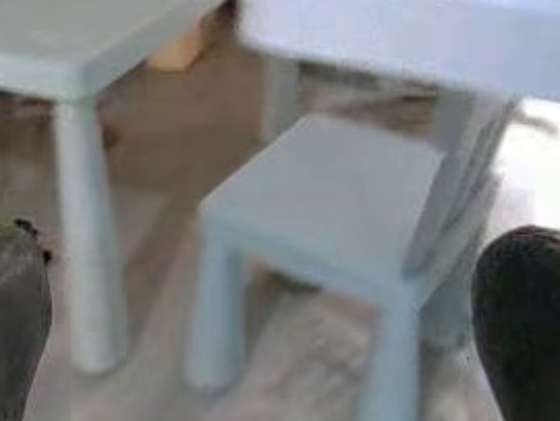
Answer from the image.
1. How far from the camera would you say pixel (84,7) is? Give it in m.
I'd estimate 1.028 meters.
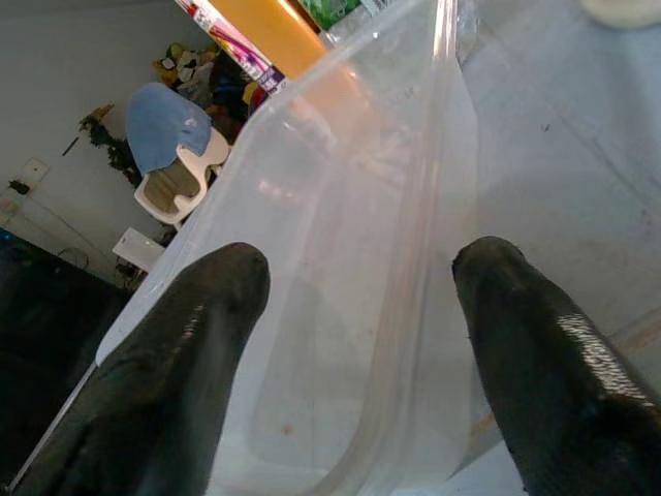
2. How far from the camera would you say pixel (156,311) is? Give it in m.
I'd estimate 0.071 meters.
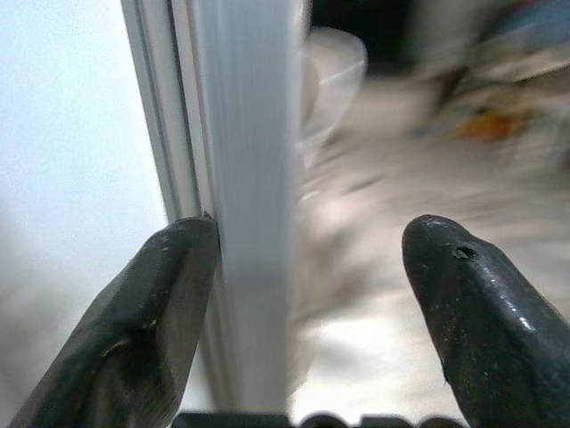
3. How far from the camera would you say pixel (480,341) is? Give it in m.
I'd estimate 0.066 meters.
